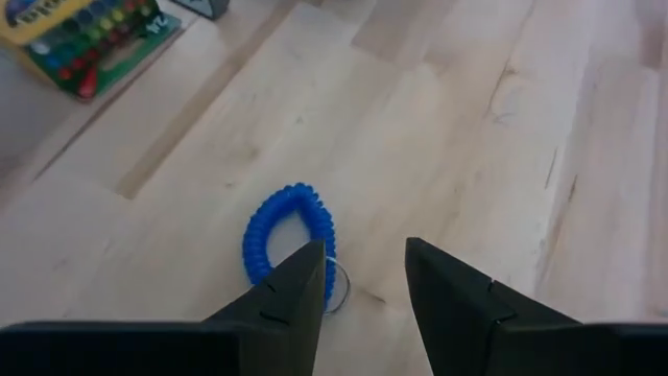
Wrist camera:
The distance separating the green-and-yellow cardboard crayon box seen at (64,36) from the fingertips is 7 inches.
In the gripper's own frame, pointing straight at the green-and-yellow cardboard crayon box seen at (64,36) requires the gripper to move up.
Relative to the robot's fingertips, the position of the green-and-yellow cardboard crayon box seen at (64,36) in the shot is higher.
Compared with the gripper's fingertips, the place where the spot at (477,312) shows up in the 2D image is lower.
